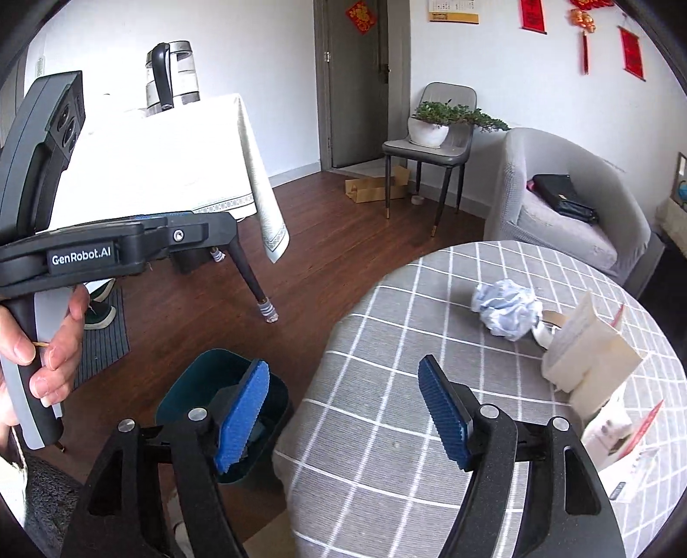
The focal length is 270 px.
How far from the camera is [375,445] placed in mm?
131

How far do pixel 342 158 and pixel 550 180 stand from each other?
1.861 metres

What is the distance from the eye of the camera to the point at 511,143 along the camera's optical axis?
791 millimetres

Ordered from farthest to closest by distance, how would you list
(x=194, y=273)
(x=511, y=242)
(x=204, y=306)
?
(x=194, y=273), (x=204, y=306), (x=511, y=242)

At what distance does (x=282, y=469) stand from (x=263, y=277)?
3.370ft

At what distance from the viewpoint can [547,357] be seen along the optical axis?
0.154 m

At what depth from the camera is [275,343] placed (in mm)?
826

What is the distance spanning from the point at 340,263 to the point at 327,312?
0.300 meters

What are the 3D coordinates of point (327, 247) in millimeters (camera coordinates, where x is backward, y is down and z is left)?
(-1260, -148, 75)

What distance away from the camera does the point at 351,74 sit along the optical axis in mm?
1897

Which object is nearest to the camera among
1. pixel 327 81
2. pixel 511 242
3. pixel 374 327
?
pixel 374 327

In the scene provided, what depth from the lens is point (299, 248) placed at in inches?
49.91

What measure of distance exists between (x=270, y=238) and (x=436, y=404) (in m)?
0.604

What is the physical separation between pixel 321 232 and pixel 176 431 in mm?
1353

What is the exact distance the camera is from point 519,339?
18.4 centimetres

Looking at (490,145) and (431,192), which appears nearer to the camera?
(490,145)

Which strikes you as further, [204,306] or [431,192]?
[431,192]

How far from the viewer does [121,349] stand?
77.1cm

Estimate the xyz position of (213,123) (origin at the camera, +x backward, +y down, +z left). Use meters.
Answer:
(-0.426, -0.320, 0.263)

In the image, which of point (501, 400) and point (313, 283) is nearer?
point (501, 400)

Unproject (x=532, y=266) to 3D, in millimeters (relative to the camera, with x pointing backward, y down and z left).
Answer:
(-260, -17, -226)

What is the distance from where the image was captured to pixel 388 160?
1320mm

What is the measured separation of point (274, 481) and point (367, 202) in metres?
1.580
